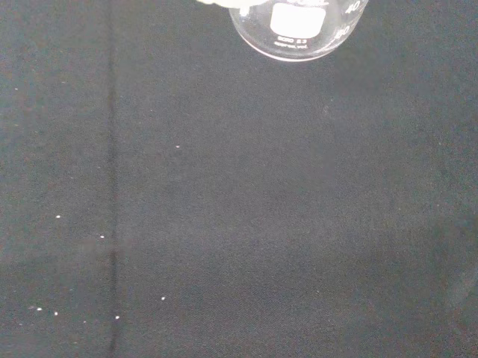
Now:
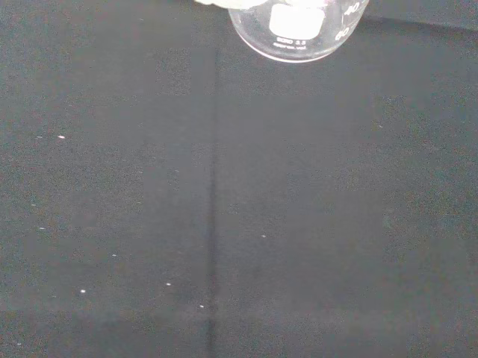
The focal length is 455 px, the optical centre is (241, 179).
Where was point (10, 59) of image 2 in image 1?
out of view
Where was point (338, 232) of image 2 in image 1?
[268, 132]
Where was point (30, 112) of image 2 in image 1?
out of view
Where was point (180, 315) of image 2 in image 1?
[75, 252]
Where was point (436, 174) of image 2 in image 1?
[381, 54]
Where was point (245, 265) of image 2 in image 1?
[155, 184]
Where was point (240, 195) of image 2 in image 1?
[144, 104]
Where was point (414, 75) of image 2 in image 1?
out of view
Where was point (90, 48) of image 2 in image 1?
out of view
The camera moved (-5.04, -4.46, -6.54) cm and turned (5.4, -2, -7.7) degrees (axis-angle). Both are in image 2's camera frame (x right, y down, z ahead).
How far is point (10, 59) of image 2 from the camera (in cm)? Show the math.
In image 1: out of view, so can't triangulate
Depth ~ 43.5 cm
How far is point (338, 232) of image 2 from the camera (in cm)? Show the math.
In image 1: (268, 132)
Lens distortion: small
Without the rotation = (268, 132) rotated by (-5.4, 2, 7.7) degrees = (287, 180)
Disparity in y = 180 - 232 = -52 px
Pixels from centre = 180 - 179 = 1 px
Depth = (focal length * move down - pixels from centre * move ahead) / disparity = (455 * (-4.46) - 1 * (-6.54)) / (-52) = (-2029.3 - (-6.54)) / (-52) = -2022.76 / (-52) = 38.9 cm
